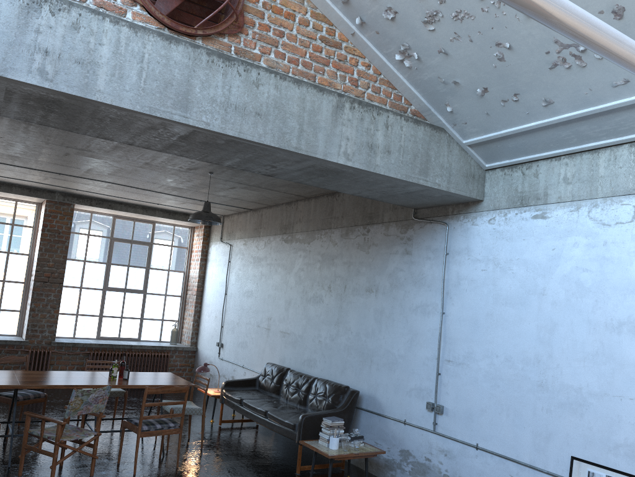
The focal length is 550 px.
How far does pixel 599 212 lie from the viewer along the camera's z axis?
500 centimetres

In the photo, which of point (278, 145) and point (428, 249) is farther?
point (428, 249)

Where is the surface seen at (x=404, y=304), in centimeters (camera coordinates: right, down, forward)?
(111, 85, 704)

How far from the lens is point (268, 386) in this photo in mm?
8857

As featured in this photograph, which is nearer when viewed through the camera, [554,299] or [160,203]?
[554,299]

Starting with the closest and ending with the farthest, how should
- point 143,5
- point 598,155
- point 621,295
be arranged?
point 143,5 < point 621,295 < point 598,155

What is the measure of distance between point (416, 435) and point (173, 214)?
320 inches

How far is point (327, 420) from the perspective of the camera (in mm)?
6591

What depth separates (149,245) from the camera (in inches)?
520

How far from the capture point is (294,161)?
5.22 metres

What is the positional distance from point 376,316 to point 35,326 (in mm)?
7497

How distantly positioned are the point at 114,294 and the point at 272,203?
16.1ft

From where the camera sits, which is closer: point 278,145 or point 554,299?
point 278,145

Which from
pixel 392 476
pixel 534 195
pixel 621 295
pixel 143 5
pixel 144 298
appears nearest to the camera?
pixel 143 5

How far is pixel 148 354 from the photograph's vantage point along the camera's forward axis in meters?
12.2

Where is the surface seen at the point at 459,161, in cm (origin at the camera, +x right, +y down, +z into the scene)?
(155, -84, 599)

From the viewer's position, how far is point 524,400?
5.38m

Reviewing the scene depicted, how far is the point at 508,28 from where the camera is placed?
4422 mm

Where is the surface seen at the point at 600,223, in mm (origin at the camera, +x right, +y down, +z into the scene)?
(2561, -132, 4976)

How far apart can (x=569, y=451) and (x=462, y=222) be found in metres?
2.62

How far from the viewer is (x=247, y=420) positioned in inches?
361

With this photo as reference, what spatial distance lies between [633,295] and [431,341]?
243cm

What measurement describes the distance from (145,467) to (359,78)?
16.6ft
